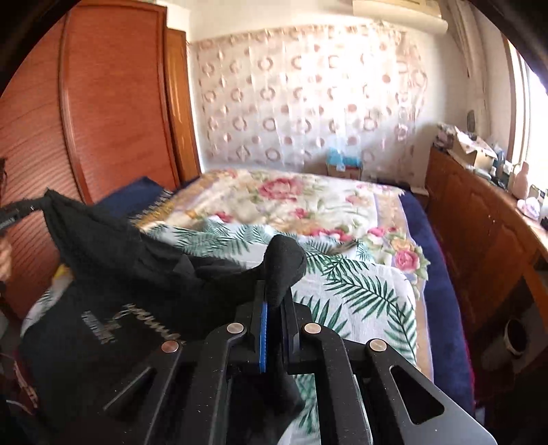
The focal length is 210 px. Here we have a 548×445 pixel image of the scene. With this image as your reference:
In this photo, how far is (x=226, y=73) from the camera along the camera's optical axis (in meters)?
1.57

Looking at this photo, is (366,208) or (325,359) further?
(366,208)

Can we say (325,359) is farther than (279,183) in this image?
No

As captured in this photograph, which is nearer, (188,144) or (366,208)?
(366,208)

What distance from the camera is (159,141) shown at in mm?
1055

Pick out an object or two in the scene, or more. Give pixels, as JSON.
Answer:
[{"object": "leaf-print bedspread", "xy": [360, 291]}]

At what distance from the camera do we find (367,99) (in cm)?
139.6

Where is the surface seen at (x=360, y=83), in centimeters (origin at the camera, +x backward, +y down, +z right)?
(-133.5, -123.9, 70.4)

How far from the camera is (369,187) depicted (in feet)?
3.62

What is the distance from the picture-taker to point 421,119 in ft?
4.29

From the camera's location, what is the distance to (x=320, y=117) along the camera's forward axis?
1.62 m

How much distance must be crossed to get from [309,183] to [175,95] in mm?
1080

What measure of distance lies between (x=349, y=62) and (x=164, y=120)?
1.49m

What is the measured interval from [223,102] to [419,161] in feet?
6.26

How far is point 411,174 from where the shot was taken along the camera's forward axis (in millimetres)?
1589

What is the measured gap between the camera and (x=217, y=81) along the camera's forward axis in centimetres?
162.6

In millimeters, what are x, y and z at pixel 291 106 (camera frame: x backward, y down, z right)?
(-1627, -1103, 150)

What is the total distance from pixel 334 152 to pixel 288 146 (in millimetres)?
419
